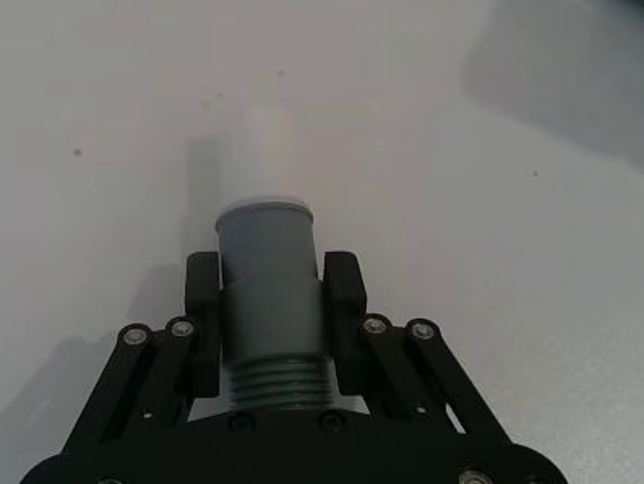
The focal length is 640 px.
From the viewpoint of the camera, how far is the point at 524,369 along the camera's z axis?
0.173 metres

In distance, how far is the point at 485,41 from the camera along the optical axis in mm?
200

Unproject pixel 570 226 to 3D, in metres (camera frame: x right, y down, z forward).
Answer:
(0.068, -0.005, 0.184)

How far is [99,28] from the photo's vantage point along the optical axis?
0.190 m

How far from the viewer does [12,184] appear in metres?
0.173

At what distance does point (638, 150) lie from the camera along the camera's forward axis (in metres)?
0.193

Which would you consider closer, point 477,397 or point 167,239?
point 477,397

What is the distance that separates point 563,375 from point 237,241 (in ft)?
0.298

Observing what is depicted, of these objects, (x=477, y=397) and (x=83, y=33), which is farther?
(x=83, y=33)

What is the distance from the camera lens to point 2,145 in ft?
0.577

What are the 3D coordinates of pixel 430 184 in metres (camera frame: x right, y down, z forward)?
(0.030, -0.016, 0.184)

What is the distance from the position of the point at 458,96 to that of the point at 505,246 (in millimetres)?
47

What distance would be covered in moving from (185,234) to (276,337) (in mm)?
43

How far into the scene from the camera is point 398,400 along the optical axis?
0.133 metres

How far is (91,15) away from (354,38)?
0.083m

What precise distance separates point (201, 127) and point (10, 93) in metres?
0.060

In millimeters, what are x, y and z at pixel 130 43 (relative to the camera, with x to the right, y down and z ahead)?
(-59, -62, 190)

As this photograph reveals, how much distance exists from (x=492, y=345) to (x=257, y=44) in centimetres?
11.0

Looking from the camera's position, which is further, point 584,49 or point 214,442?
point 584,49

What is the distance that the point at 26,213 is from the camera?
171 millimetres

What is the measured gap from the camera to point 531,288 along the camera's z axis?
0.585ft
